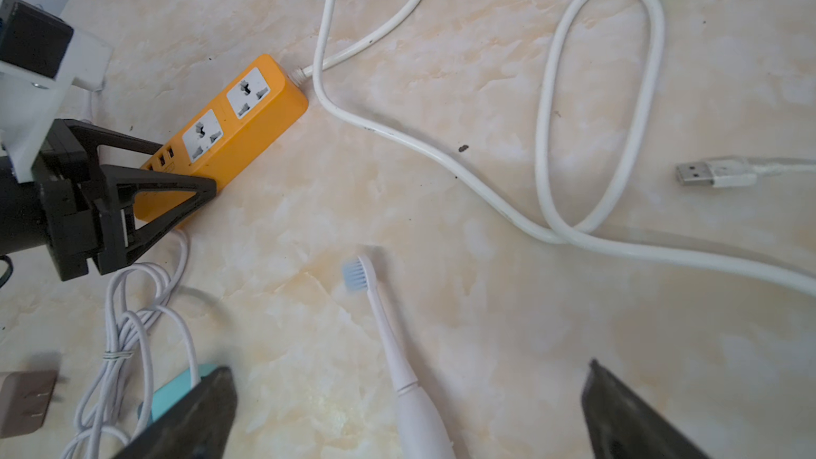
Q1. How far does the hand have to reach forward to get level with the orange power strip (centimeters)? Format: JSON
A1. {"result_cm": 20.6}

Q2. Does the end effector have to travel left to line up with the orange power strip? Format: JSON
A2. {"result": true}

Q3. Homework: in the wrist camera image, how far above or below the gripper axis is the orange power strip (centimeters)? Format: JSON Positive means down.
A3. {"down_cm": -1.0}

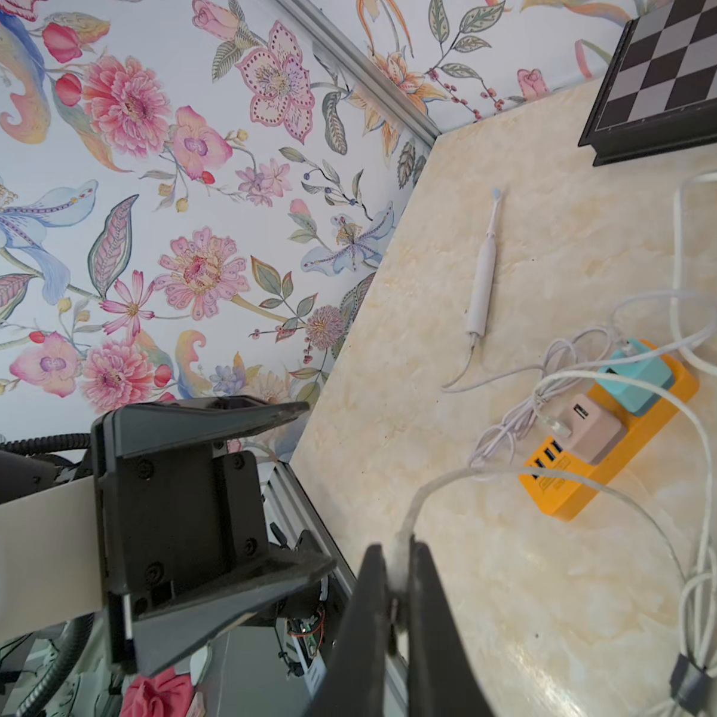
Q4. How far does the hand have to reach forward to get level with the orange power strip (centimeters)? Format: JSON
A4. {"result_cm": 18.5}

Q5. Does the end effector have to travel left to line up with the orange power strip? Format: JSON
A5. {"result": false}

